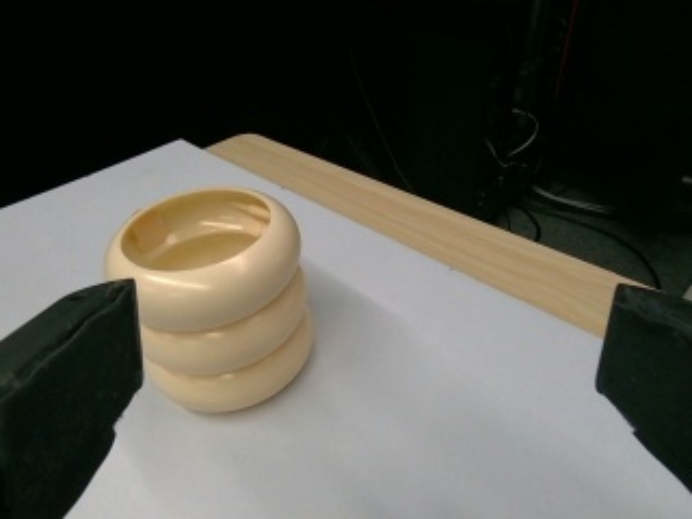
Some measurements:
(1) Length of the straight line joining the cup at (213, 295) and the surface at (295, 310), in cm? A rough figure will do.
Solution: roughly 6cm
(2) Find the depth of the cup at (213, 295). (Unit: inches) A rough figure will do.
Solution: roughly 8in
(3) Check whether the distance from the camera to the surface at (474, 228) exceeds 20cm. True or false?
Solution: true
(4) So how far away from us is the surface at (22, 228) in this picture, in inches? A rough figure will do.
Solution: roughly 17in
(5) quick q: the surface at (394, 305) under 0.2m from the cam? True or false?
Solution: false
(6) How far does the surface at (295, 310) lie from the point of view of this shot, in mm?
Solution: roughly 255mm
